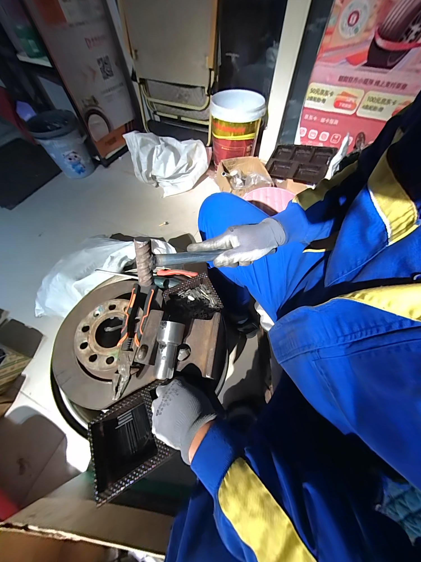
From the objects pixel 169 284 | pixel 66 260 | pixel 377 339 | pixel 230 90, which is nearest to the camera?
pixel 377 339

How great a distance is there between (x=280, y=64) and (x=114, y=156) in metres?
1.053

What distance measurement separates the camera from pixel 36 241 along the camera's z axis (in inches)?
40.71

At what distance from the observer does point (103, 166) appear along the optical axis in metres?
1.281

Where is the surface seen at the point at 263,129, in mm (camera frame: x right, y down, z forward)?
(280, -800, 1032)

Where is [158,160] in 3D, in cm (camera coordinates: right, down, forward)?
(-26.5, -61.3, 99.4)

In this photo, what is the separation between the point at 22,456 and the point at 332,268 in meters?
0.972

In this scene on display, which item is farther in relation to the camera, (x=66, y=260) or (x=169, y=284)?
(x=66, y=260)

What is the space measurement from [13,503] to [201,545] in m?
0.646

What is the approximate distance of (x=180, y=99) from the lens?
110.1 centimetres

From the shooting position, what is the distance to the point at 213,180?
1.194 m

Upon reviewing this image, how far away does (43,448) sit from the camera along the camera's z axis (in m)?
0.622

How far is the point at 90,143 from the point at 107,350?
1309mm

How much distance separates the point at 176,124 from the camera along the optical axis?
51.87 inches

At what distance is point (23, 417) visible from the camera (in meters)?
0.625

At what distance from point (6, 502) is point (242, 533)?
731 millimetres

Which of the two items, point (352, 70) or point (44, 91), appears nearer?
point (352, 70)

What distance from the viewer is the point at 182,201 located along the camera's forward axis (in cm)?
114.7

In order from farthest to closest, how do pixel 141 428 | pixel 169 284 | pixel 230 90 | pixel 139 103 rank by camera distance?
1. pixel 139 103
2. pixel 230 90
3. pixel 169 284
4. pixel 141 428

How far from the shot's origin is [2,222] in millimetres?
1007

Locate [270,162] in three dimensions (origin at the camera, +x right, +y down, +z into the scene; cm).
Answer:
(33.5, -65.3, 107.7)

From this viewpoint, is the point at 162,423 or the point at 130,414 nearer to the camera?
the point at 162,423

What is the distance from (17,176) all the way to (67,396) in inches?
64.87
